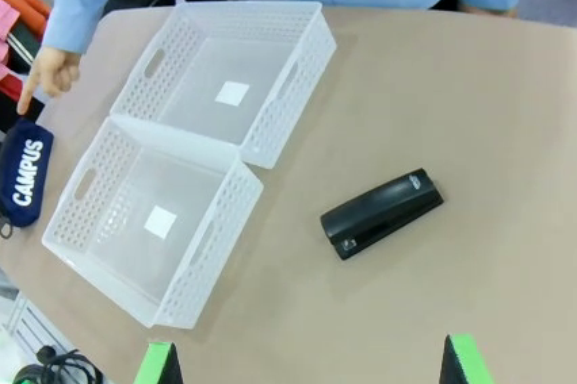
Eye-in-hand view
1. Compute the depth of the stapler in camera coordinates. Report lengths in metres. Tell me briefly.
The camera sees the stapler at a depth of 0.457 m.
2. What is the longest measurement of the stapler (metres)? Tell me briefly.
The estimate for the length of the stapler is 0.113 m.
